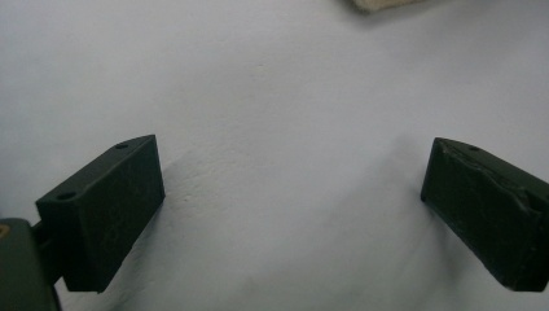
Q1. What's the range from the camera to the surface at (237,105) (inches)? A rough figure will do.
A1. approx. 5 in

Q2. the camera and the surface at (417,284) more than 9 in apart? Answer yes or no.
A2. no

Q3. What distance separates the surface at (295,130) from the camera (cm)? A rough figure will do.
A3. approx. 11 cm

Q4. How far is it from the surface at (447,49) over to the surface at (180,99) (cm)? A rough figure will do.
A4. approx. 12 cm

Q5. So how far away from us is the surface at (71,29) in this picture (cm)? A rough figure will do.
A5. approx. 13 cm

